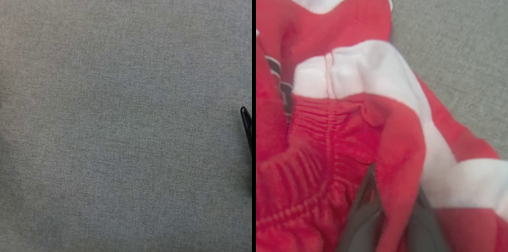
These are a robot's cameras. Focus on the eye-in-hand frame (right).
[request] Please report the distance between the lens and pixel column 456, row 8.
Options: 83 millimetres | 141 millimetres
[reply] 141 millimetres
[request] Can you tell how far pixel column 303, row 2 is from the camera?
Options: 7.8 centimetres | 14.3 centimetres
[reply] 14.3 centimetres
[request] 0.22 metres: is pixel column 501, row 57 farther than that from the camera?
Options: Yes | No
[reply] No
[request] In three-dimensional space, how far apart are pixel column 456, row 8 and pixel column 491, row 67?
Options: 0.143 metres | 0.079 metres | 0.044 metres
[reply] 0.044 metres
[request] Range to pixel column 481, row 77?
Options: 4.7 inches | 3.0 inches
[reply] 4.7 inches
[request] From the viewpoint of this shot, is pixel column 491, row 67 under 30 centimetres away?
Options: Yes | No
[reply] Yes
